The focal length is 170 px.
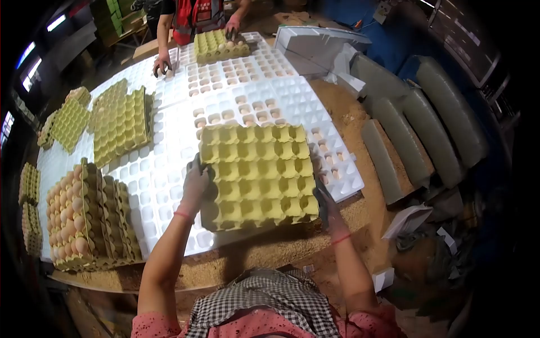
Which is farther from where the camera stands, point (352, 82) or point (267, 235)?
point (352, 82)

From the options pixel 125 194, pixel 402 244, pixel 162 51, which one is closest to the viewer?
pixel 125 194

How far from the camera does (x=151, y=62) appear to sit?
0.806 metres

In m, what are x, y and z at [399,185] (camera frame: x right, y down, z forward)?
(1.068, 0.152, 1.026)

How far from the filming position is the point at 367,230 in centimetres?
126.4

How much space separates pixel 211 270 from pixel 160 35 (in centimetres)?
119.4

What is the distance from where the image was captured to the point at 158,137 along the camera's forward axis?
59.0cm

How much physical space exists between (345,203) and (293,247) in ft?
0.879

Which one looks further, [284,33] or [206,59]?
[284,33]

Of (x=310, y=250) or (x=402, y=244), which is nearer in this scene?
(x=310, y=250)

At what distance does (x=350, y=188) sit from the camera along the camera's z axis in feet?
1.892

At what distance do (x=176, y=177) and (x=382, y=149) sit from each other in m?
1.450

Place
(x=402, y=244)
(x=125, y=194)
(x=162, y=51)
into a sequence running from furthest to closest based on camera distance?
(x=402, y=244), (x=162, y=51), (x=125, y=194)

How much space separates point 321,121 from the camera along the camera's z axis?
0.658 meters

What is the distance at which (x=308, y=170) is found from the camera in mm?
453

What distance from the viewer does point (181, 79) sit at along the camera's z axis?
733 mm

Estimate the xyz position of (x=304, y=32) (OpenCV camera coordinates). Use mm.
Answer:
(360, -1138, 1108)

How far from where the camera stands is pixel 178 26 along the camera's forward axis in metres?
0.760

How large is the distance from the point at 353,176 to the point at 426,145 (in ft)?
2.807

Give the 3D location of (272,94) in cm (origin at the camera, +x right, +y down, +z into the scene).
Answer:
(4.2, -31.2, 70.9)

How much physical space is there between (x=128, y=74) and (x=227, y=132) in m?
0.994

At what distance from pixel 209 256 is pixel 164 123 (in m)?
0.542

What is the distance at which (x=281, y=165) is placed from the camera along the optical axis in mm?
466
